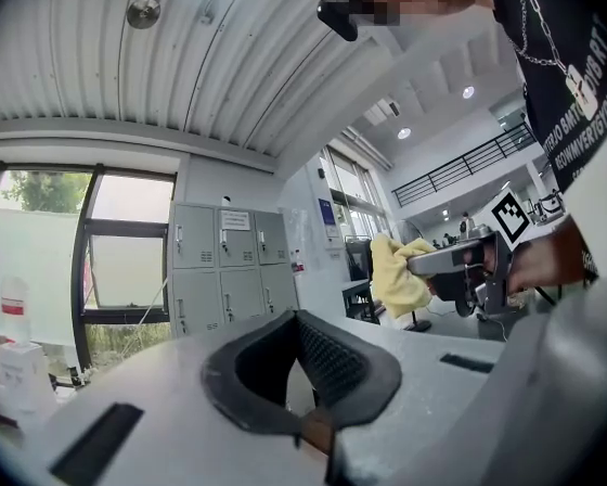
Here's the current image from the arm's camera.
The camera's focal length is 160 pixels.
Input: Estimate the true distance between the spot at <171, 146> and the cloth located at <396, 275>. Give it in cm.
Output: 211
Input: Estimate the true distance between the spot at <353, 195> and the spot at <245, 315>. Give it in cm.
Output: 422
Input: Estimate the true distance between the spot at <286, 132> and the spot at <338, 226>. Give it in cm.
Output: 174
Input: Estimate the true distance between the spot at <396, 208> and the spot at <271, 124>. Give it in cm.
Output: 598
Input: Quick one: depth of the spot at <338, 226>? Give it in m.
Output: 2.87
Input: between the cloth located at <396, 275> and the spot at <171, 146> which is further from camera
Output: spot at <171, 146>
